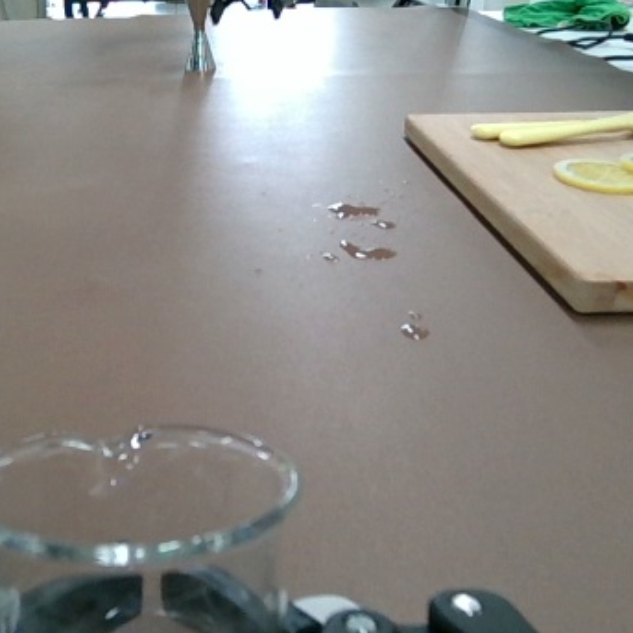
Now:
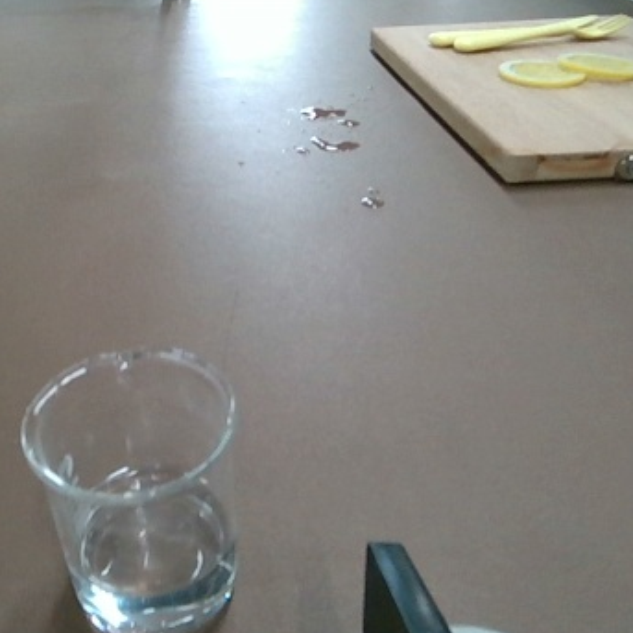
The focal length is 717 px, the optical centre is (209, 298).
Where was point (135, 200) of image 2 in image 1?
[132, 313]
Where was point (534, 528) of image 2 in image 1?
out of view
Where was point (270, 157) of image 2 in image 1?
[293, 264]
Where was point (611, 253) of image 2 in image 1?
out of view
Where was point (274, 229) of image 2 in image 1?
[295, 363]
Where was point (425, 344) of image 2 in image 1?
[493, 553]
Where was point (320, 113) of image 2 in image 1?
[349, 211]
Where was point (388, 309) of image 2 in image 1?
[441, 491]
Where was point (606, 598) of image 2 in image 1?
out of view
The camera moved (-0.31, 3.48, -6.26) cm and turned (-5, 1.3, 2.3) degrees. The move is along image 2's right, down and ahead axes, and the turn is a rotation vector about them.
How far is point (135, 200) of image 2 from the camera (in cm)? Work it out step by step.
Same point in image 1: (132, 313)
Lens distortion: small
Corrected for the turn = (132, 313) rotated by (5, -1.3, -2.3) degrees = (115, 254)
Parallax in y = 254 - 200 = 54 px
Pixels from centre = 254 - 298 = -44 px
Depth = (focal length * move down - pixels from centre * move ahead) / parallax = (717 * 3.48 - (-44) * (-6.26)) / 54 = (2495.16 - 275.44) / 54 = 2219.72 / 54 = 41.1 cm
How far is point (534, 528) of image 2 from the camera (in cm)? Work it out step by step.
Same point in image 1: out of view, so can't triangulate
Depth ~ 20.0 cm
